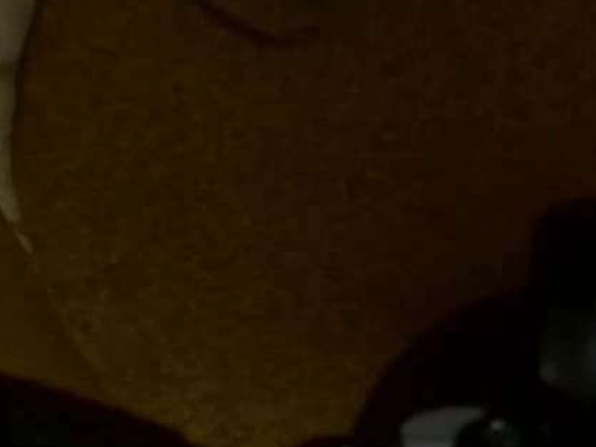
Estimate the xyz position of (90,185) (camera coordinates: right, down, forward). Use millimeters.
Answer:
(-47, -8, 243)

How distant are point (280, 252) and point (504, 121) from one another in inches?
2.49

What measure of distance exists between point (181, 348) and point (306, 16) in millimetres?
83

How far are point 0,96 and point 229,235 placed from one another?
0.191 ft

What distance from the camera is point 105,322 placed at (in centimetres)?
24.8

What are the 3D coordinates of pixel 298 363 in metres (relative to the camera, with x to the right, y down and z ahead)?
(0.000, 0.034, 0.255)

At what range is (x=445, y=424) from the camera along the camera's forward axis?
133mm

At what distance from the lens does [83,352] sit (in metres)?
0.248

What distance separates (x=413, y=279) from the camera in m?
0.257

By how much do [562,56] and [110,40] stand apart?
0.106 metres

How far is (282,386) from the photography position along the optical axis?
0.255 metres

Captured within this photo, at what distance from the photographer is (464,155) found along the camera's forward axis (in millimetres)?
254

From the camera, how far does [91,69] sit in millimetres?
238

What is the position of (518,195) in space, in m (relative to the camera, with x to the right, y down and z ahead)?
(0.055, -0.007, 0.258)

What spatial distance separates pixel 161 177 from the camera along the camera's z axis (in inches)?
9.64

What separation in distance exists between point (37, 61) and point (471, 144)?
0.101 meters

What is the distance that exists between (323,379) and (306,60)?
77 mm

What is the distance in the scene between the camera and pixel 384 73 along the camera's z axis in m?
0.247
